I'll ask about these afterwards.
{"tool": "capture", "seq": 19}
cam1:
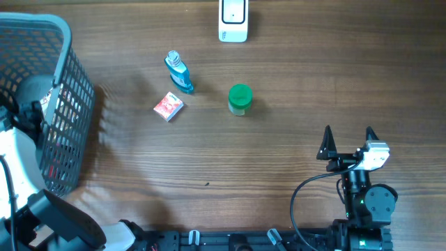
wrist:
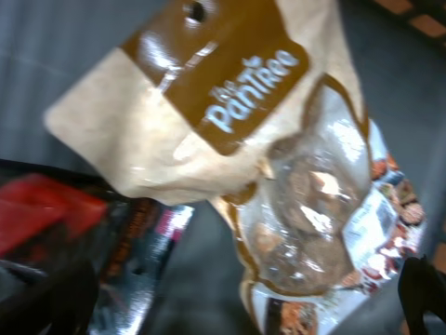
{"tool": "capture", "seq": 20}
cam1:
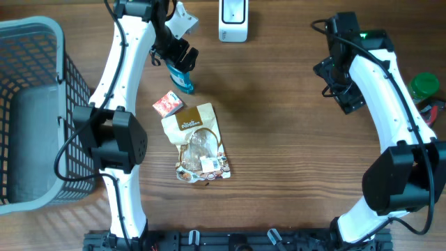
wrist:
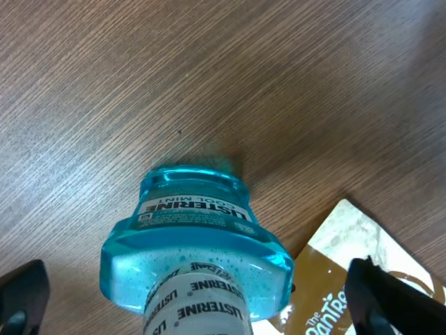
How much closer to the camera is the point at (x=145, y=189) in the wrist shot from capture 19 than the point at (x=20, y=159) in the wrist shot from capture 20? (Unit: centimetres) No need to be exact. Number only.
8
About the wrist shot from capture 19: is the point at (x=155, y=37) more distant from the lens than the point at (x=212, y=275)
No
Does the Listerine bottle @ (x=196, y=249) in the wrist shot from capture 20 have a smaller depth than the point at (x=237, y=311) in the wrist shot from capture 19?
Yes
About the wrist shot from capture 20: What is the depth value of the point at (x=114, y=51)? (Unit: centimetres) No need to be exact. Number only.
21
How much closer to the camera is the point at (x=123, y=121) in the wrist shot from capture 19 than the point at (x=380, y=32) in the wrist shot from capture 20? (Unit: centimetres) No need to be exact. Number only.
9
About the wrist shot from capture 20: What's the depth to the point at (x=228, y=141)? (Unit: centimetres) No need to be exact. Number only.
23
